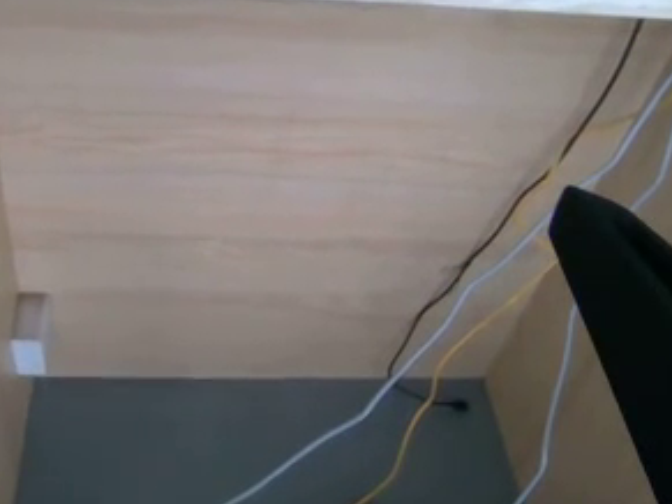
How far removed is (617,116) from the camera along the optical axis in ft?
3.101

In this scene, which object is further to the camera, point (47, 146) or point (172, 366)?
point (172, 366)

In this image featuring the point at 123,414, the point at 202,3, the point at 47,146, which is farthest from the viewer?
the point at 123,414

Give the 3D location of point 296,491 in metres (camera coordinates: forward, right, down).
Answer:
(1.165, -0.065, 0.366)

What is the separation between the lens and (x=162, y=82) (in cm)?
83.1

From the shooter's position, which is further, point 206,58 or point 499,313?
point 499,313

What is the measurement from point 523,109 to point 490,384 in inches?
22.23

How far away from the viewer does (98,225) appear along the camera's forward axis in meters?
0.978

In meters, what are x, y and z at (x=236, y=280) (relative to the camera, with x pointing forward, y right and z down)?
(1.103, -0.150, 0.043)

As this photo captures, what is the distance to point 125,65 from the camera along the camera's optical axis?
0.807 meters

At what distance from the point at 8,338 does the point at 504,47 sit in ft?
2.410

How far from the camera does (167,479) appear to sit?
1.132 meters

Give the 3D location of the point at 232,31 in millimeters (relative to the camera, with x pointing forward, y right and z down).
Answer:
(799, -113, -237)

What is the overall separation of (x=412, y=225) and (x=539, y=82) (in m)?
0.255

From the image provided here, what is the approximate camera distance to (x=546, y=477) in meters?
1.182

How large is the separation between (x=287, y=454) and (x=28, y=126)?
0.651 meters

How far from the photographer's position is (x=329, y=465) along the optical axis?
1.203 m

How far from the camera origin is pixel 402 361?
1311mm

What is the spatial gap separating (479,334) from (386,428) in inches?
8.41

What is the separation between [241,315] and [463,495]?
44.2 centimetres

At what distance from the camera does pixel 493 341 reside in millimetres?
1294

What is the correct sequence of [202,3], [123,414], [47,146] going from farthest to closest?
[123,414], [47,146], [202,3]

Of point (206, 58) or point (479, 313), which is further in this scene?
point (479, 313)
